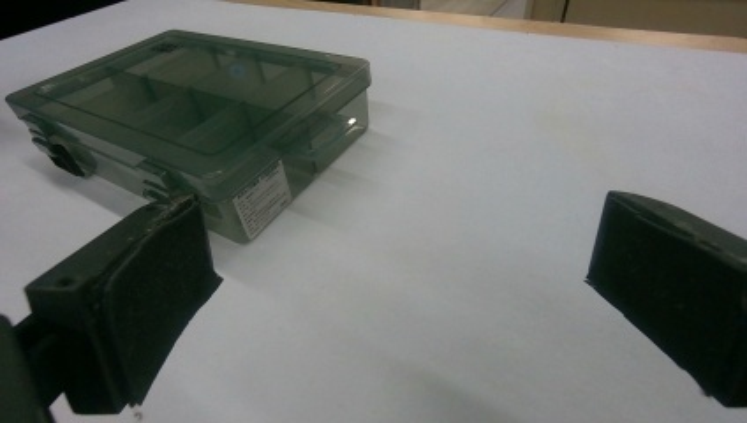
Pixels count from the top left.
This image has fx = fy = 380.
Input: How wide does the hand have to open to take the white end sticker at (263,198) in cm?
Output: Approximately 3 centimetres.
Input: If I'm looking through this camera, how far away is the box at (251,143) in cm?
Output: About 18 centimetres.
Input: Camera distance of the white end sticker at (263,198) in cm?
Output: 19 centimetres, roughly.
